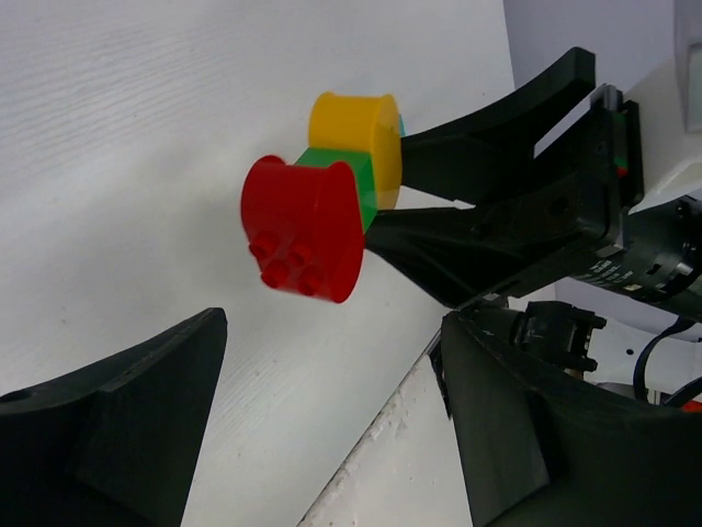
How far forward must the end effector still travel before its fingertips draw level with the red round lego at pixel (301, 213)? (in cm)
2.6 cm
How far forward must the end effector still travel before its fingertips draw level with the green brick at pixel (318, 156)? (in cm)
7.5 cm
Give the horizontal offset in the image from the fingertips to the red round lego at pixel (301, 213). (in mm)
10 mm to the left
